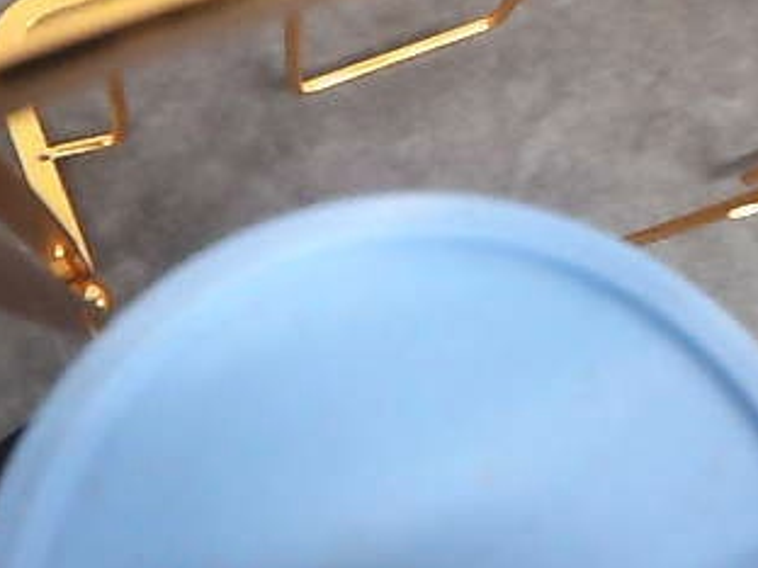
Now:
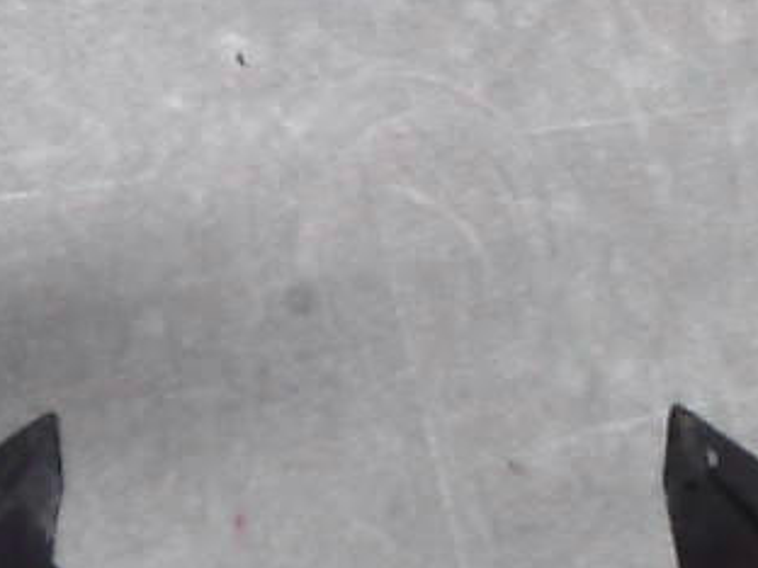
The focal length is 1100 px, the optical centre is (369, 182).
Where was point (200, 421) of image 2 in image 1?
out of view
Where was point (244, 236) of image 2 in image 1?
out of view
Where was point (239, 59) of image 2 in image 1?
out of view
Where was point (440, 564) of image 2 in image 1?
out of view
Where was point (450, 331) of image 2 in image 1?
out of view
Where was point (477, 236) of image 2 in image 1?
out of view
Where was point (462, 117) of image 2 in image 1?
out of view
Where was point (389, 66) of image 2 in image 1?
out of view
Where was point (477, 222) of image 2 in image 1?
out of view
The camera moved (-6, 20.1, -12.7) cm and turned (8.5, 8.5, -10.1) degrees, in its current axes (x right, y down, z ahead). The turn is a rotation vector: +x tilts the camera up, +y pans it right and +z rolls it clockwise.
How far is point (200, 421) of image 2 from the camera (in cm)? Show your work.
Same point in image 1: out of view, so can't triangulate
Estimated depth ~ 25.2 cm
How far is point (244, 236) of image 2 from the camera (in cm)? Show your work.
Same point in image 1: out of view, so can't triangulate
Estimated depth ~ 26.9 cm
